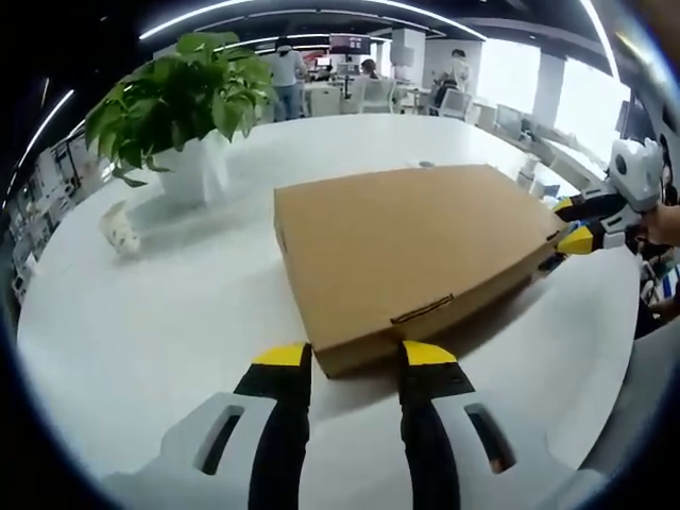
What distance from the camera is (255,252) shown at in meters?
0.266

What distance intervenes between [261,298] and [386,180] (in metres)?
0.173

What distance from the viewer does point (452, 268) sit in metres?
0.131

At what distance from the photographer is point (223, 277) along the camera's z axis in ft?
0.772

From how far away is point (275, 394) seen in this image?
0.066 meters

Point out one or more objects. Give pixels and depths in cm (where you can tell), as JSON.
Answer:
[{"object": "potted plant", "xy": [180, 107], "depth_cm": 20.5}, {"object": "white table", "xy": [159, 320]}, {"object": "flat brown cardboard shoe box", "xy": [409, 244], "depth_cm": 14.5}]

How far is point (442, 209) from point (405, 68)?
13.359ft

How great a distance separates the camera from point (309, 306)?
11.3cm

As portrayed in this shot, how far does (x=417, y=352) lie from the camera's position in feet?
0.315

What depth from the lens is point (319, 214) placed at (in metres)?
0.167

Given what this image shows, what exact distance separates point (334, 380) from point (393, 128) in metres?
0.770

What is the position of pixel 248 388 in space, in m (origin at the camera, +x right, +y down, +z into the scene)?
(-0.039, 0.054, 0.067)

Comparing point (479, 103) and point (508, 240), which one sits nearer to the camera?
point (508, 240)

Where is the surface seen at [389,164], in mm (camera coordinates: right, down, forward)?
(86, -177, 460)

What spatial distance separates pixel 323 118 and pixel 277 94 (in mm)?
1875

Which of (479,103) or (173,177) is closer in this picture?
(173,177)

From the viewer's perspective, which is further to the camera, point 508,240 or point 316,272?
point 508,240

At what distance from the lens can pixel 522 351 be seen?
0.165m
